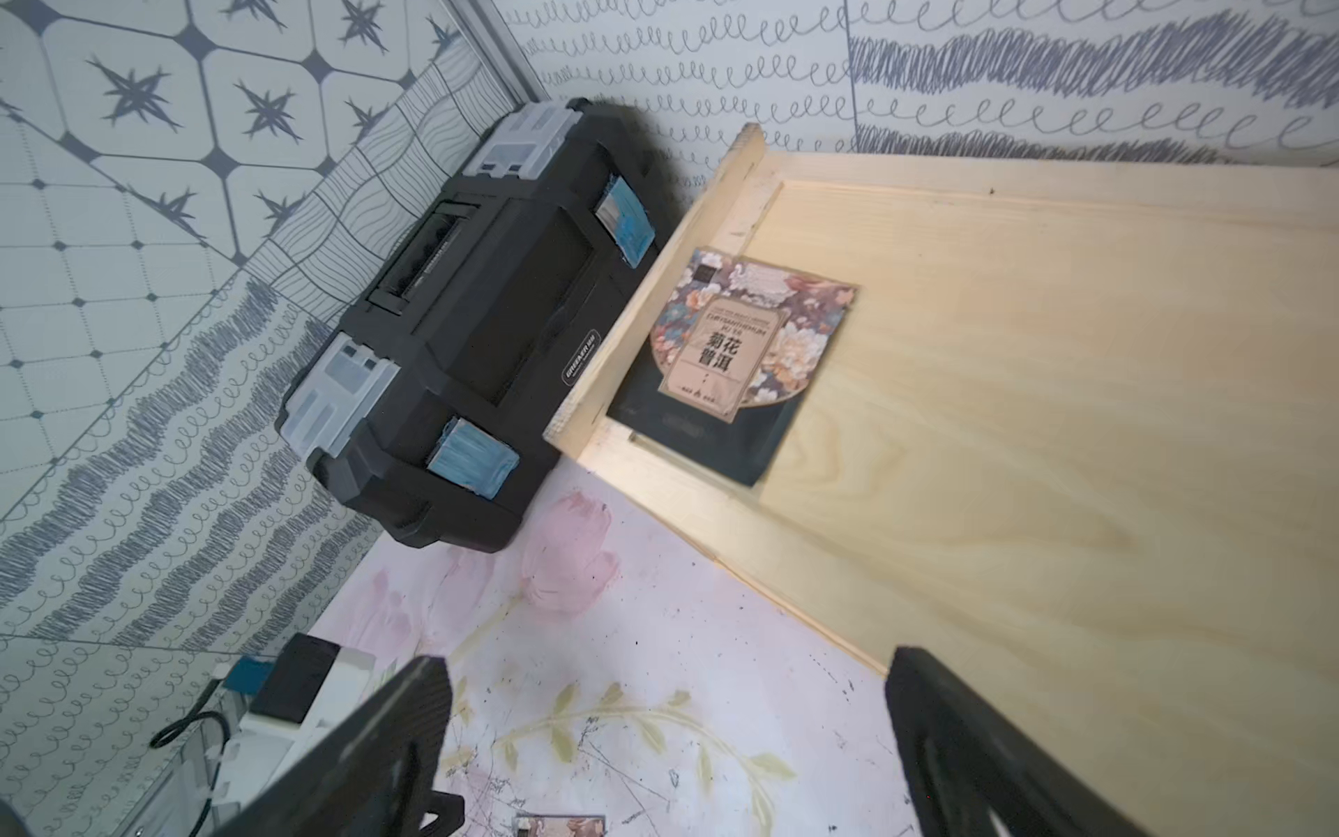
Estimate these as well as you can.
Measured along its longest side, the label at (x=708, y=376) is about 48mm.
Looking through the camera, the label at (x=708, y=376) is about 195mm away.
